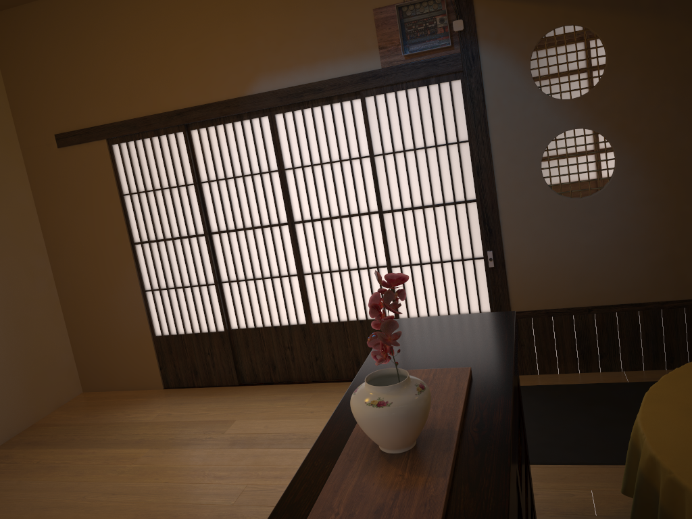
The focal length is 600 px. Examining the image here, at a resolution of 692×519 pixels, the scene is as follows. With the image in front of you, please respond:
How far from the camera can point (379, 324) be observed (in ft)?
4.95

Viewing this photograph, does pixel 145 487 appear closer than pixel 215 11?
Yes

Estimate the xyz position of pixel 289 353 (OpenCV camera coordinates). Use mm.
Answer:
(-421, 827, 4467)

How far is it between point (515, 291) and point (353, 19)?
2.02 metres

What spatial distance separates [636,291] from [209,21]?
3265 millimetres

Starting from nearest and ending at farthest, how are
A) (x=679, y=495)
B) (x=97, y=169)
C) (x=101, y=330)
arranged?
(x=679, y=495), (x=97, y=169), (x=101, y=330)

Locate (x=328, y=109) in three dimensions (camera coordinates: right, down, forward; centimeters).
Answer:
(-18, -135, 610)

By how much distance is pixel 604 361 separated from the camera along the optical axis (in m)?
3.79

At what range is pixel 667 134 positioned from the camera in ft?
11.3

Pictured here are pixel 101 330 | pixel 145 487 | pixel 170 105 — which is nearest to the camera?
pixel 145 487

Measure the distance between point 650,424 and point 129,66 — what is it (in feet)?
12.9

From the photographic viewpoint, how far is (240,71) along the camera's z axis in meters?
4.06

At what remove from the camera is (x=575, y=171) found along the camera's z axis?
13611 mm

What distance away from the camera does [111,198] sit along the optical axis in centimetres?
456

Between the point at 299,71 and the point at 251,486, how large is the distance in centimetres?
254

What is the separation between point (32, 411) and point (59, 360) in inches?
17.8

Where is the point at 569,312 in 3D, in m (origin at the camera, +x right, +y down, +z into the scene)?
(1.41, 0.44, 3.79)

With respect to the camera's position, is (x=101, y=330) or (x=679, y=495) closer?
(x=679, y=495)

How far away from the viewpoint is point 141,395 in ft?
15.5

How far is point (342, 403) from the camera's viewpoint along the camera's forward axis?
1725mm

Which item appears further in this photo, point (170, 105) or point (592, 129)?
point (170, 105)

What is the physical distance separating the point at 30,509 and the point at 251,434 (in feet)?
4.17

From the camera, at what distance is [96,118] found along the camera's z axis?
4447 mm
